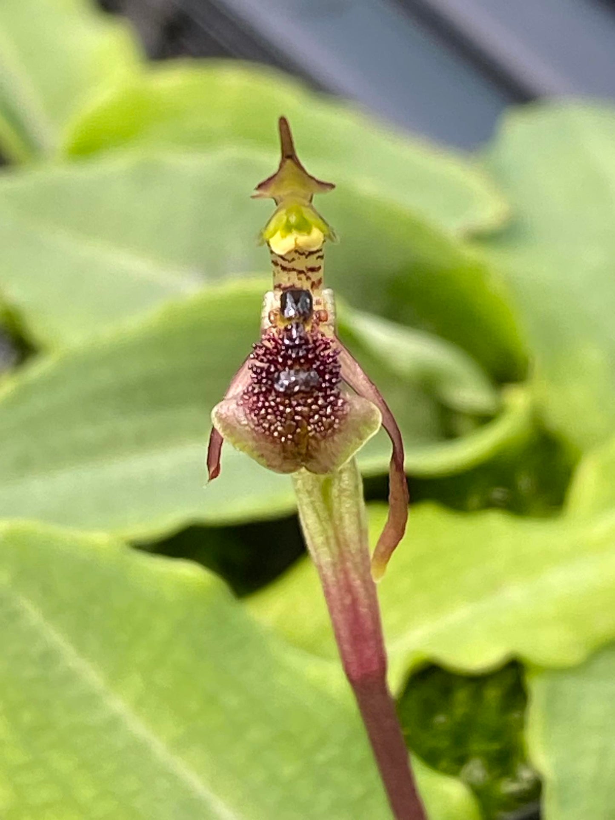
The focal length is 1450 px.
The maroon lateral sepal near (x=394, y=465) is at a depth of 89 millimetres.
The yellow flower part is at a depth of 88 millimetres.
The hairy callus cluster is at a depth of 85 millimetres.
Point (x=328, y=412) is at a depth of 85 millimetres.
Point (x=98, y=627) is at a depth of 105 millimetres.
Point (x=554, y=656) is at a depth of 114 millimetres.
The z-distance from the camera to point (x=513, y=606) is 117 millimetres.
